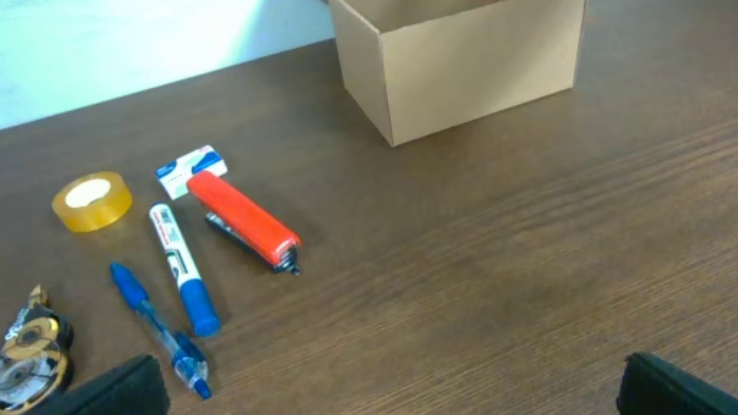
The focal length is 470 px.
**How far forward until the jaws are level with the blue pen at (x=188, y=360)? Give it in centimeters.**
12.7

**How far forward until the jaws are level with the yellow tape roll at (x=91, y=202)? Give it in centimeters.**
26.2

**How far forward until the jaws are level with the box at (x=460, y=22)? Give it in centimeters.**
32.2

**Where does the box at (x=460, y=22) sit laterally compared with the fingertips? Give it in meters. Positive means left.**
-0.048

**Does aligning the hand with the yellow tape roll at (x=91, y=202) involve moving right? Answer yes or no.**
no

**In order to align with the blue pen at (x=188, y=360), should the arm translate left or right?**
left

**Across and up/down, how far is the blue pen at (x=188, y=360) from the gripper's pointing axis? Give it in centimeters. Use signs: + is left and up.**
[11.8, -11.7]

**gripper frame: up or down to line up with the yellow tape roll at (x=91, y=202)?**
down

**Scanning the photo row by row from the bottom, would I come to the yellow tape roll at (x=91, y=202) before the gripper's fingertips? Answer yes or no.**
no

